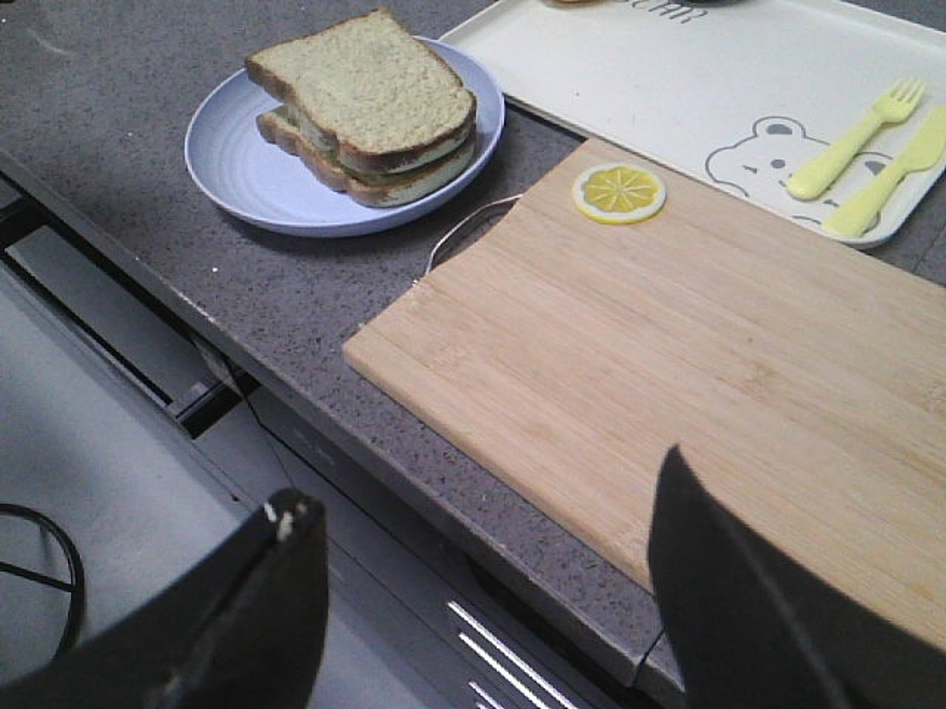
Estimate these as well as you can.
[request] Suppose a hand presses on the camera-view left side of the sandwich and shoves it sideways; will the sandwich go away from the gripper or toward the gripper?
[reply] toward the gripper
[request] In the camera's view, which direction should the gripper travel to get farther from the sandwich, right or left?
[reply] right
